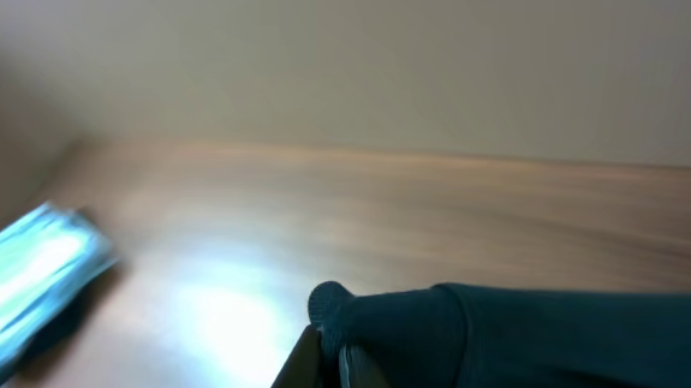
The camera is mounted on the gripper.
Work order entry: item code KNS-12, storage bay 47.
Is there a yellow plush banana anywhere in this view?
No, there isn't one.

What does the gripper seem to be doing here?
Possibly handling dark fabric

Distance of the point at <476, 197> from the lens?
approximately 54.6 cm

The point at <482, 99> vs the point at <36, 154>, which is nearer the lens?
the point at <482, 99>

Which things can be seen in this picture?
A dark teal cloth-like item, a blurry shiny light-blue object, a brown wood-look surface and a plain pale wall.

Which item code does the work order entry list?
KNS-12

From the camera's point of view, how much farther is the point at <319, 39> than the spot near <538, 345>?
approximately 11.4 cm

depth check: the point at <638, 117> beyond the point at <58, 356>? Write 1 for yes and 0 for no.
0

